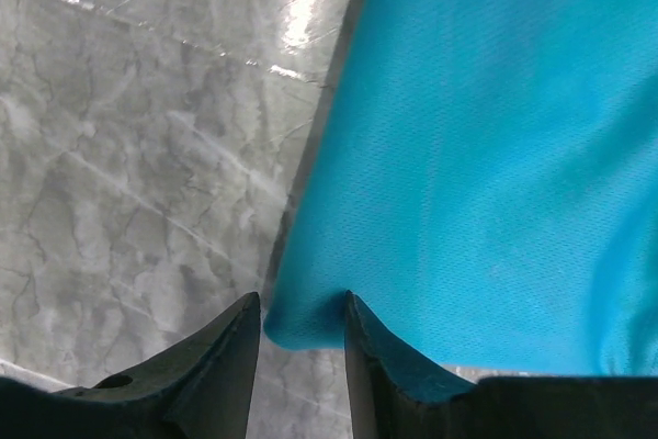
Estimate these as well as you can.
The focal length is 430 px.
distance, fingertips to the teal cloth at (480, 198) - 3 in
